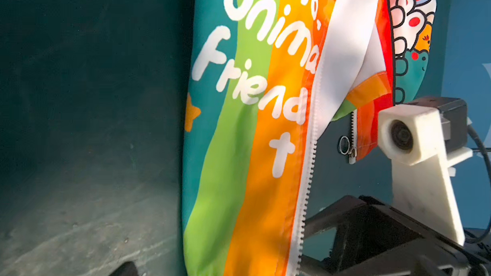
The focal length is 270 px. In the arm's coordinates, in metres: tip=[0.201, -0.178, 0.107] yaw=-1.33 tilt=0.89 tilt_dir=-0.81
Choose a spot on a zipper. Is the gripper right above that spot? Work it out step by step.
Zipper: pixel (296, 245)
Going straight down, the gripper lands at: (152, 198)
Gap right in the picture: about 0.055 m
Gap up in the picture: about -0.026 m
Picture right, in the arm's axes = (cos(yaw), sin(yaw)) = (cos(-1.33), sin(-1.33)) = (0.238, -0.971)
Picture up, in the arm's axes = (-sin(yaw), cos(yaw)) = (0.971, 0.238)
Move = gap right * picture right + gap up * picture up = 0.055 * (0.238, -0.971) + (-0.026) * (0.971, 0.238) = (-0.012, -0.060) m
Target = tip + move = (0.201, -0.178) + (-0.012, -0.060) = (0.189, -0.238) m
Distance to move = sqrt((-0.012)^2 + (-0.060)^2) = 0.061 m
Lined up (within 0.02 m)? 0.061 >= 0.02, so no
